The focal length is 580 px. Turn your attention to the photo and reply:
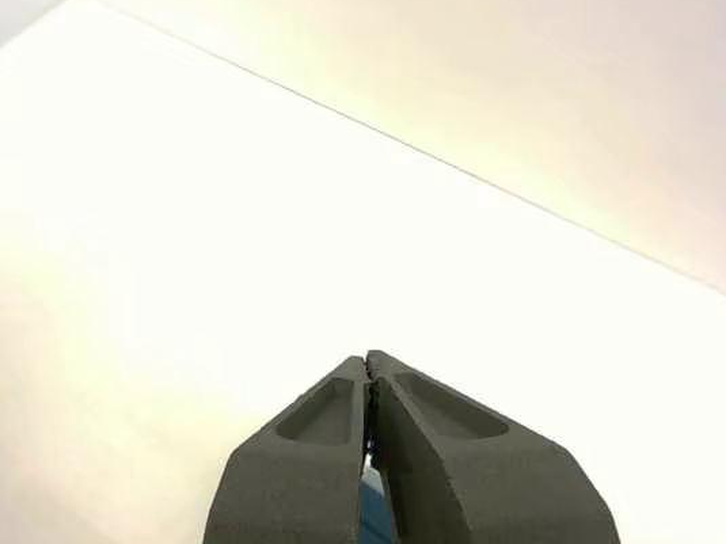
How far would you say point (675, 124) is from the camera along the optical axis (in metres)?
0.49

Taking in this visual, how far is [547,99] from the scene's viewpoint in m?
0.53

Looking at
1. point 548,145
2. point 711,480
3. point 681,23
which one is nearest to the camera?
point 681,23

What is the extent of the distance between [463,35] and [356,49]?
12.4 cm

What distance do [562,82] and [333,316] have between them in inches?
11.62

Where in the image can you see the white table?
(168, 219)

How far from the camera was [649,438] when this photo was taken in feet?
1.68

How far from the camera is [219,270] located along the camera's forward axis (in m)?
0.57

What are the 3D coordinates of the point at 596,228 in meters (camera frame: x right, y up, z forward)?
(0.244, 0.046, 0.618)

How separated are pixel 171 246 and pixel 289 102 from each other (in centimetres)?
23.7

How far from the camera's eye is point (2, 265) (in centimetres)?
55.3

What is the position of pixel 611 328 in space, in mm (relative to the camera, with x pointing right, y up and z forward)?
(237, -55, 566)

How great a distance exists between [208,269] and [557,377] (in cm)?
34.6

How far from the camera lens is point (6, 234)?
57.3 cm

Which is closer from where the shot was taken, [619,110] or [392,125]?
[619,110]

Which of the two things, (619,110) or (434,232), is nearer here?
(619,110)

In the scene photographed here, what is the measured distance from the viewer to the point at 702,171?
511 mm

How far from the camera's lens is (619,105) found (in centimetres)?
50.4
